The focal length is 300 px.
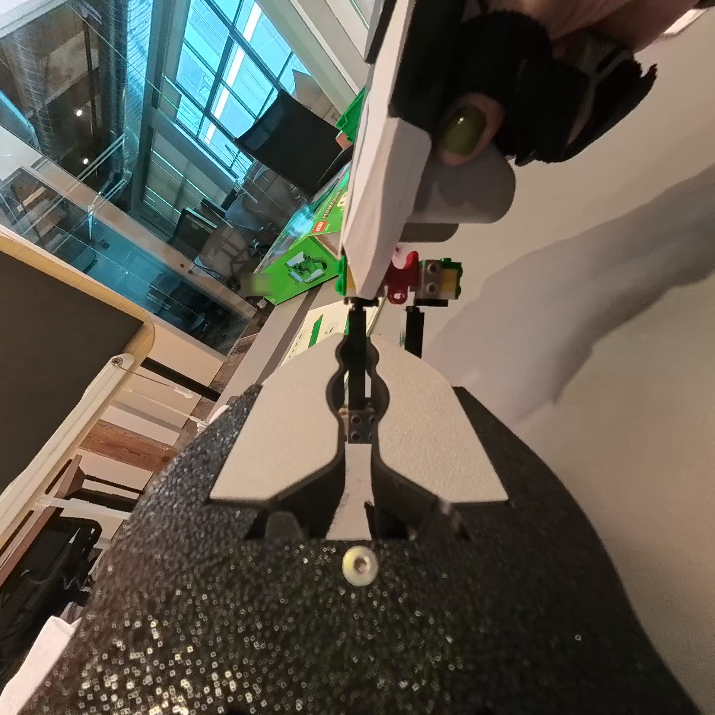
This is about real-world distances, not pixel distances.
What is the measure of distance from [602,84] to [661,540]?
0.170m

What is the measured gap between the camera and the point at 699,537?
98 mm

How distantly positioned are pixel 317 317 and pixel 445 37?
370mm

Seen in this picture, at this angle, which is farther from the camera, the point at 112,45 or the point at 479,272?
the point at 112,45

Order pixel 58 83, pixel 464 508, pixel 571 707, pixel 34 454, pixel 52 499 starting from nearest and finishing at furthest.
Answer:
1. pixel 571 707
2. pixel 464 508
3. pixel 34 454
4. pixel 52 499
5. pixel 58 83

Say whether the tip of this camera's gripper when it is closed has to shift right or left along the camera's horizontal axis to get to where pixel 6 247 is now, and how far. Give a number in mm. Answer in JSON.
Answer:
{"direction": "left", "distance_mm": 414}

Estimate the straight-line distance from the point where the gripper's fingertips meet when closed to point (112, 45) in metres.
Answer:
5.270

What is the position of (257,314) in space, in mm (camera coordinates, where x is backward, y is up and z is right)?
(-3809, 546, -1265)

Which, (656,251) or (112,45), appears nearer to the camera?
(656,251)

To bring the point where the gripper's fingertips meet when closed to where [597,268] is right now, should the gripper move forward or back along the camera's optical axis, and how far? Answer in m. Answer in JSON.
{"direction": "forward", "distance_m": 0.030}

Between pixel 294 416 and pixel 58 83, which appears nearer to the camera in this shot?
pixel 294 416

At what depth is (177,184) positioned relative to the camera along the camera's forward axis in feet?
15.820

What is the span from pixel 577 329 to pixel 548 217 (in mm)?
110

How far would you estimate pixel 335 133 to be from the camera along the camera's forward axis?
4.589 feet

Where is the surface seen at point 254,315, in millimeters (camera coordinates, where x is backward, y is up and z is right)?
(-3879, 537, -1336)

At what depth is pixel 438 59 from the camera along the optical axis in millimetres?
82

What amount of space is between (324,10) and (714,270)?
4681 mm

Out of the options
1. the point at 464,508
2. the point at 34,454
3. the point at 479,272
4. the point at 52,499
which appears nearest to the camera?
the point at 464,508

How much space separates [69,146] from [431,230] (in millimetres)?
5502

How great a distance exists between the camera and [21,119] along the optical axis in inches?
108.70

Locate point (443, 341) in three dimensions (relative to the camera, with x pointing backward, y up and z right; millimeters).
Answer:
(-231, 12, 66)

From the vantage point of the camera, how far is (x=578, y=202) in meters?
0.212

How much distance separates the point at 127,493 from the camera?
3.158m

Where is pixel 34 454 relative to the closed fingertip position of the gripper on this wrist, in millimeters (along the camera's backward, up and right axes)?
(-176, -113, -346)

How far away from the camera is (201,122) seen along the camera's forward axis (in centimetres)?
451.0

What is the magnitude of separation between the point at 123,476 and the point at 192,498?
4022mm

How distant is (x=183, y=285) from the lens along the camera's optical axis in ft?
11.992
